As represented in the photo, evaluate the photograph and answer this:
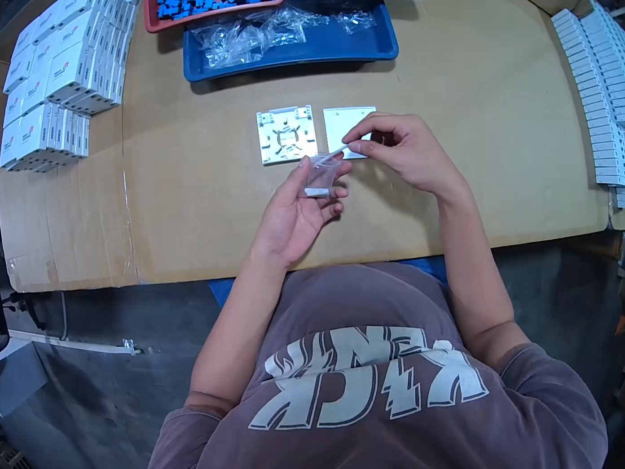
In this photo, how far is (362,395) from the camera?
9.11 inches

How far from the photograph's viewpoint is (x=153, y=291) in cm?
120.2

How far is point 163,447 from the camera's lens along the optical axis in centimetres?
21.2

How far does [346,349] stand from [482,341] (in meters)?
0.223

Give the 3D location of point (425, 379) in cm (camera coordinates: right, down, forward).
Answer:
(11.3, 13.7, 22.5)

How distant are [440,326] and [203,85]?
1.733ft

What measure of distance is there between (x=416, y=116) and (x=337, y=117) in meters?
0.164

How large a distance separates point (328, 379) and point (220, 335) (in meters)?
0.181

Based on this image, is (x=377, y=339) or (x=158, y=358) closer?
(x=377, y=339)

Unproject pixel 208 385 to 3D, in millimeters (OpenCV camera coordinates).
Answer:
(-148, 218, 338)

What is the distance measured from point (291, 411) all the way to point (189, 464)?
0.397ft

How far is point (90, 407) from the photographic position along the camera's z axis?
126.5 centimetres

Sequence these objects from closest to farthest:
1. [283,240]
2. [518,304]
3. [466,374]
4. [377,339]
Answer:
[466,374], [377,339], [283,240], [518,304]

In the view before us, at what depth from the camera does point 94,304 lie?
1197 millimetres

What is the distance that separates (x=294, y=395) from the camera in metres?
0.240

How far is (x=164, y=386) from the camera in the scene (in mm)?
1247

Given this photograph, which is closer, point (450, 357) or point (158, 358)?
point (450, 357)

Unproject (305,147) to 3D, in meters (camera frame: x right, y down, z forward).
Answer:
(-0.010, -0.137, 0.422)

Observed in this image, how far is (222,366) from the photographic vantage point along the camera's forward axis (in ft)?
1.134

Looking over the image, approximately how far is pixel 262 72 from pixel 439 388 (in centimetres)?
50.9

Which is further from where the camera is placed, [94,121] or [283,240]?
[94,121]

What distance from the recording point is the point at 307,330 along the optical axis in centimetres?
32.4

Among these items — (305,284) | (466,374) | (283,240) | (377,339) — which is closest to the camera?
(466,374)
